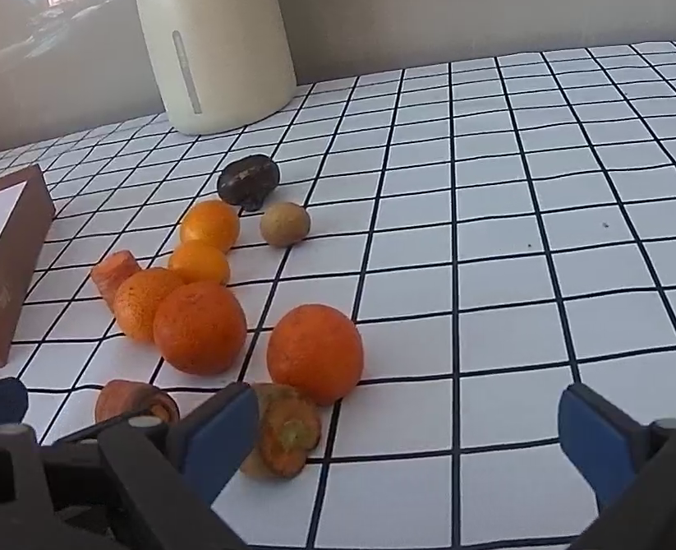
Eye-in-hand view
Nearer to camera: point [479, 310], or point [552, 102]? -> Point [479, 310].
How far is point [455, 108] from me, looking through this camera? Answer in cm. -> 47.0 cm.
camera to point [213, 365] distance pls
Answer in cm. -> 25.7 cm.
